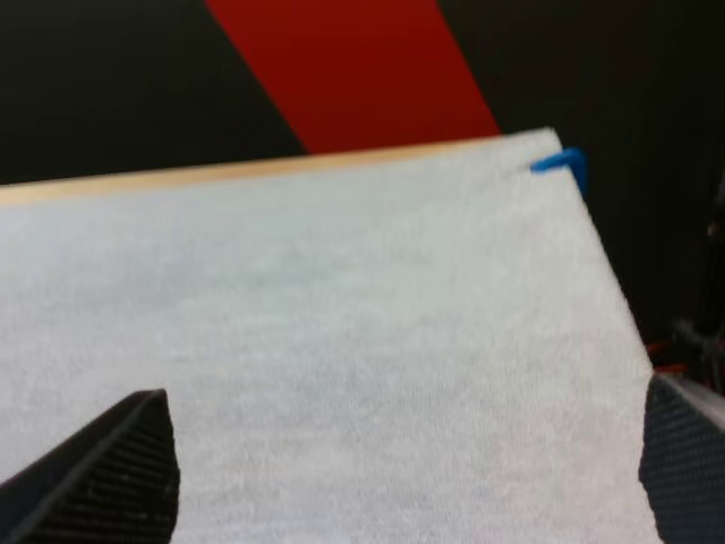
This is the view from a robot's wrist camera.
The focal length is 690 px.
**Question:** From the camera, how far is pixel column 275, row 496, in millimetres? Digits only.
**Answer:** 456

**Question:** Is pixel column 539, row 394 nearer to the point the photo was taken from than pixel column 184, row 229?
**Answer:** Yes

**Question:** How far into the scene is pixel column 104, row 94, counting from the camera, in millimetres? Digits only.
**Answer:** 948

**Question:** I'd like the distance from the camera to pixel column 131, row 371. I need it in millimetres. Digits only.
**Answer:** 578

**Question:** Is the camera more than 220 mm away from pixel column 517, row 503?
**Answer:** Yes

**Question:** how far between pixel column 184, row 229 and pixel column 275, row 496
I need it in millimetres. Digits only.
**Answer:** 358

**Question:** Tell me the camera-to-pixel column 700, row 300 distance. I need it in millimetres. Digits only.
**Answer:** 1087

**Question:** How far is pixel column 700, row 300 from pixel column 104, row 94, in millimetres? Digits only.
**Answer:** 933

